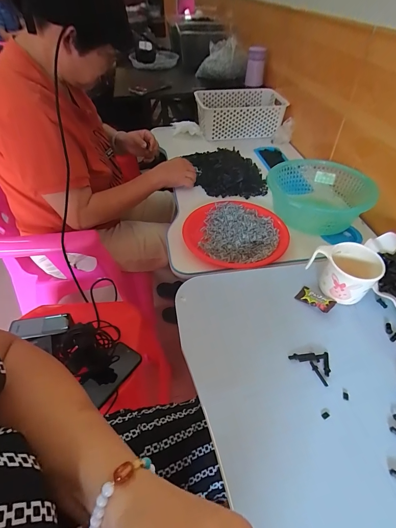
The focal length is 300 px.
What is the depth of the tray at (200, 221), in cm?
65.3
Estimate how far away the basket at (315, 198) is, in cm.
71.0
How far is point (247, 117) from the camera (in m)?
1.015
